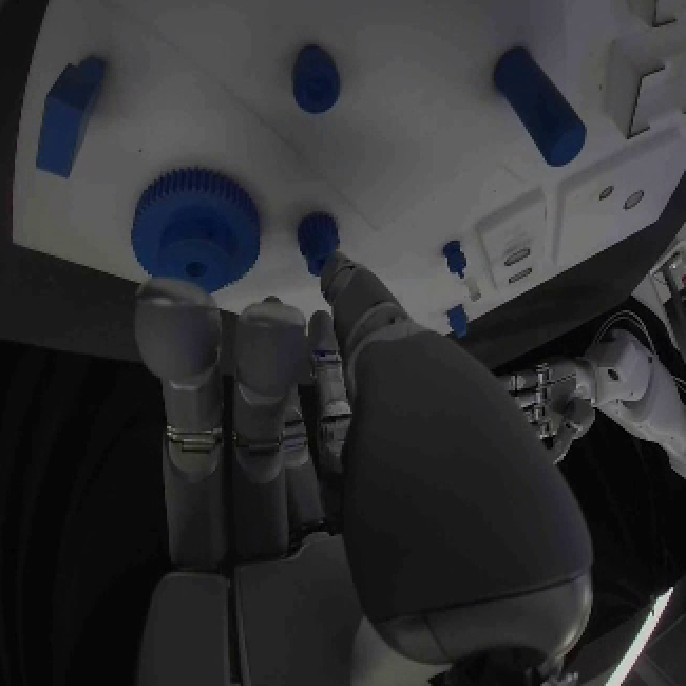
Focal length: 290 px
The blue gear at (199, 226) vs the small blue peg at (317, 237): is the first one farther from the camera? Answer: No.
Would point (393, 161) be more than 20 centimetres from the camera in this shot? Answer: No.
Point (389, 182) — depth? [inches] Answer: 4.6 inches.
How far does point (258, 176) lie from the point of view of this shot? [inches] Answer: Estimated at 4.6 inches.
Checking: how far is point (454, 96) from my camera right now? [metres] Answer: 0.085 metres, roughly.
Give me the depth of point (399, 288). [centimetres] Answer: That's 22.6 centimetres.
